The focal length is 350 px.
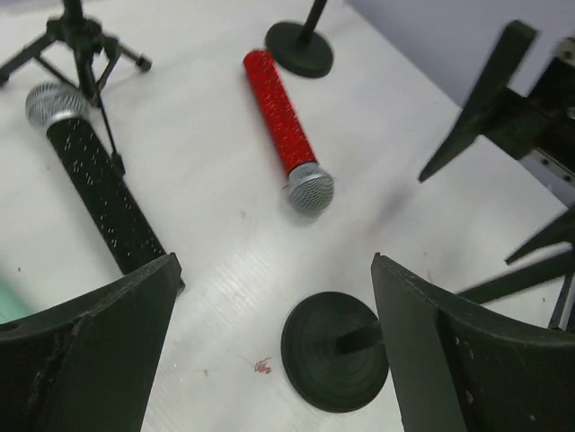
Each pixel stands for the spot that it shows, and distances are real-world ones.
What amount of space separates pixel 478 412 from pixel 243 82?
0.469 metres

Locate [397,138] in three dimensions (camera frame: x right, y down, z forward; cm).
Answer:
(16.2, -12.3, 52.6)

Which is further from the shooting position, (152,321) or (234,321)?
(234,321)

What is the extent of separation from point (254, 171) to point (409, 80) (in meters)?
0.373

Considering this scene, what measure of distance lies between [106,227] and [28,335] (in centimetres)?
24.2

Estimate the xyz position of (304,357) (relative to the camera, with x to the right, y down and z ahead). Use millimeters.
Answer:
(13, 124, 318)

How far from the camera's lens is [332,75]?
1.786 feet

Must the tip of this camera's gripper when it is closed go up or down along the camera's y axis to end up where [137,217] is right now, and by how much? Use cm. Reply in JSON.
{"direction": "up", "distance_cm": 2.1}

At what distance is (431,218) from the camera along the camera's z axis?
473 mm

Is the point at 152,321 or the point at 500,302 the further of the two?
the point at 500,302

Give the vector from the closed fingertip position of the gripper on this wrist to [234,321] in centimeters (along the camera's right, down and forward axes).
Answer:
(-4.5, 7.4, 17.3)

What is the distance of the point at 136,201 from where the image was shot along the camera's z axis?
34.2 centimetres

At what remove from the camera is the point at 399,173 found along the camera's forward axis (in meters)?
0.491

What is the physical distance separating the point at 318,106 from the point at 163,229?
284mm

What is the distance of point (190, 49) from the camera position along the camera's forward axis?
1.519 ft

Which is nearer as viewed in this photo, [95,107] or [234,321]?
[234,321]

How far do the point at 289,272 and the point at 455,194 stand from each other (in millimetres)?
298

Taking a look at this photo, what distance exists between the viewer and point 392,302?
12.1cm

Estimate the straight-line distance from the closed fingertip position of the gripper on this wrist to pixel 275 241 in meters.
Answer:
0.226

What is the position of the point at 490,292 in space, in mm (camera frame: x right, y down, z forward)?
(106, 38, 183)

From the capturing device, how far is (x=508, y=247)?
0.500 metres

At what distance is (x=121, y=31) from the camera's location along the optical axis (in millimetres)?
437

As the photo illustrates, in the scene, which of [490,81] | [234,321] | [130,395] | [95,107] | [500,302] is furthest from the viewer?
[500,302]

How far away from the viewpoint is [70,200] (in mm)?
321

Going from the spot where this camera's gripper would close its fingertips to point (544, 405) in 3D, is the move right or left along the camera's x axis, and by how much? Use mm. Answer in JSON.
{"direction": "right", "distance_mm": 46}

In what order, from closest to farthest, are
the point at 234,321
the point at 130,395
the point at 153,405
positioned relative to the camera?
the point at 130,395, the point at 153,405, the point at 234,321

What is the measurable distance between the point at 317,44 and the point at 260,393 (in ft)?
1.595
